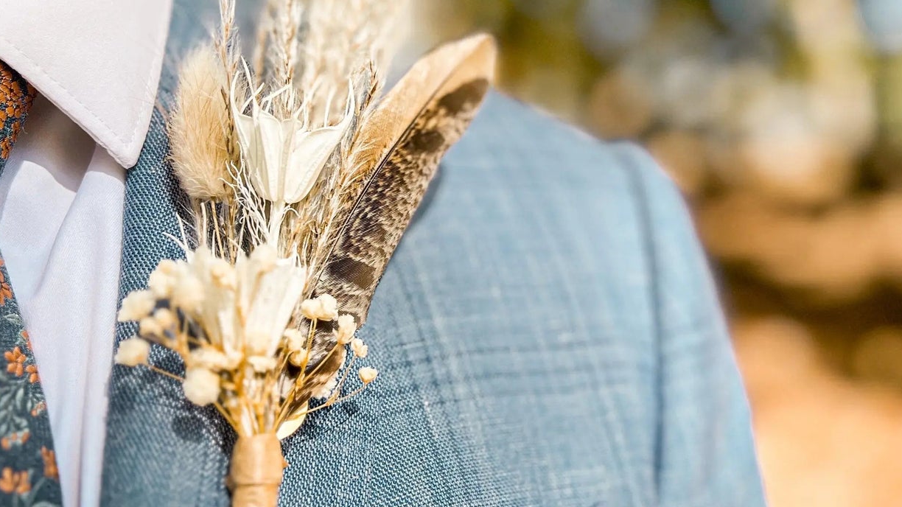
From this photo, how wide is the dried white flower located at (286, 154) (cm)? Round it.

About 2cm across.

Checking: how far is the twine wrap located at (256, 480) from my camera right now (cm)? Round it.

The twine wrap located at (256, 480) sits about 29cm away.

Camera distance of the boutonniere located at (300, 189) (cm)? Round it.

The camera is 31cm from the boutonniere located at (300, 189).

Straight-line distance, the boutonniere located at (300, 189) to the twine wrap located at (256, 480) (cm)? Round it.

Just about 6cm.

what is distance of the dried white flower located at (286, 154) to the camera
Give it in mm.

Roughly 309mm.

